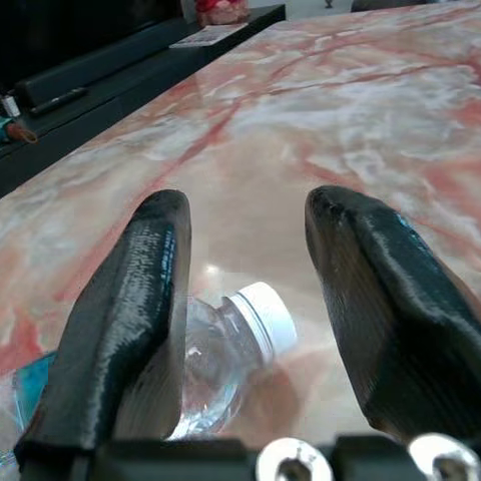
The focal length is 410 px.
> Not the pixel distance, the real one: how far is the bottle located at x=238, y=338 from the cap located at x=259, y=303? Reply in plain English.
Straight-line distance, the bottle located at x=238, y=338 to the cap located at x=259, y=303: 15 mm.
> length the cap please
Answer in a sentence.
End to end, the cap spans about 27 mm.
